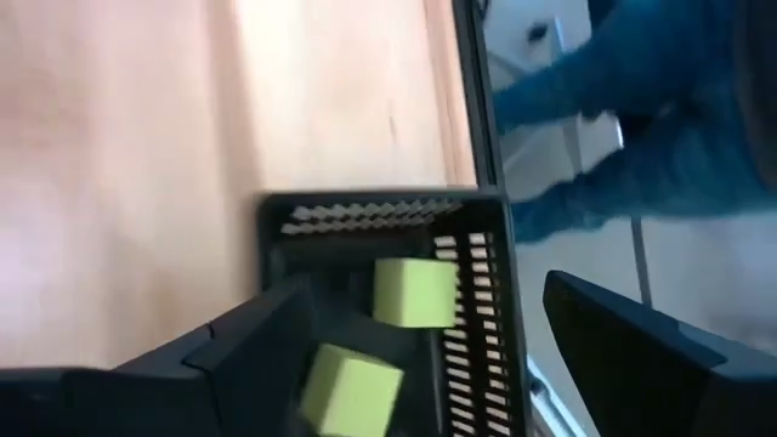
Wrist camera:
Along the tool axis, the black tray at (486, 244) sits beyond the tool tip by 2.9 inches.
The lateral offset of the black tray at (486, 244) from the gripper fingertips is 1.3 inches right.
